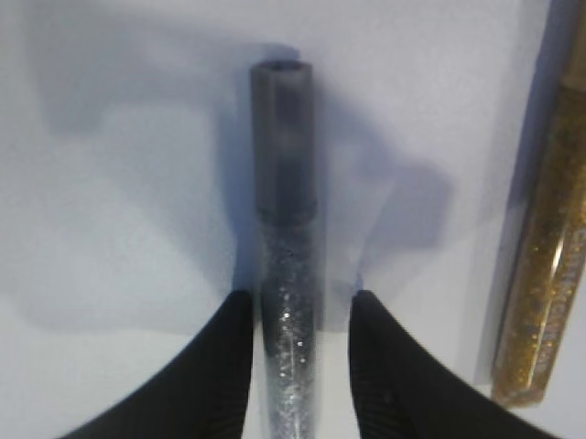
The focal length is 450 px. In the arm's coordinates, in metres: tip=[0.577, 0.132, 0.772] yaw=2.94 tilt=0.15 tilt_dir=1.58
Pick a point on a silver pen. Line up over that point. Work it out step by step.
Silver pen: at (287, 274)
Spot straight below the gripper: (301, 323)
Error right in the image: about -0.003 m
Error up in the image: about 0.022 m
Image right, in the arm's axes = (cos(yaw), sin(yaw)) = (cos(2.94), sin(2.94)) = (-0.980, 0.200)
Image up, in the arm's axes = (-sin(yaw), cos(yaw)) = (-0.200, -0.980)
Move = error right * image right + error up * image up = -0.003 * (-0.980, 0.200) + 0.022 * (-0.200, -0.980) = (-0.001, -0.022) m
Goal = tip + move = (0.577, 0.132) + (-0.001, -0.022) = (0.576, 0.110) m
Length of the move = sqrt((-0.001)^2 + (-0.022)^2) = 0.022 m
Lined up before moving (within 0.02 m)? 0.022 >= 0.02, so no
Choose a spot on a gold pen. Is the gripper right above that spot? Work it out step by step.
Gold pen: at (548, 274)
Spot straight below the gripper: (301, 323)
Error right in the image: about 0.060 m
Error up in the image: about 0.017 m
Image right, in the arm's axes = (cos(yaw), sin(yaw)) = (cos(2.94), sin(2.94)) = (-0.980, 0.200)
Image up, in the arm's axes = (-sin(yaw), cos(yaw)) = (-0.200, -0.980)
Move = error right * image right + error up * image up = 0.060 * (-0.980, 0.200) + 0.017 * (-0.200, -0.980) = (-0.062, -0.005) m
Goal = tip + move = (0.577, 0.132) + (-0.062, -0.005) = (0.515, 0.127) m
Length of the move = sqrt((-0.062)^2 + (-0.005)^2) = 0.062 m
Lined up (within 0.02 m)? 0.062 >= 0.02, so no
